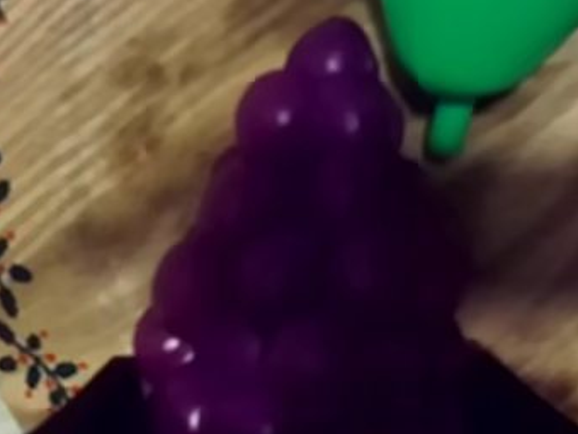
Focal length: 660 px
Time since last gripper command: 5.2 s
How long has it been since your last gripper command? It has been 5.2 s since my last gripper command.
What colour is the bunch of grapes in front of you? Dark purple
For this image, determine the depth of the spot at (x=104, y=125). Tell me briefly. Roughly 17.0 centimeters.
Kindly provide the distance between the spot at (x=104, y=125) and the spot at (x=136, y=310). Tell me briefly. approx 5.1 centimeters
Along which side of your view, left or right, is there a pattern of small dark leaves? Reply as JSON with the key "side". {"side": "left"}
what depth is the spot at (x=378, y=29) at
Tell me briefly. The camera is 14.9 centimeters from the spot at (x=378, y=29).
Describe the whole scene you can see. A shiny purple bunch of toy-like grapes fills the middle of the view, with dark shapes at the bottom corners. A smooth green object with a short stem is at the top right. They are over a wood-grain surface, with a pattern of dark leaves and small red berries along the left.
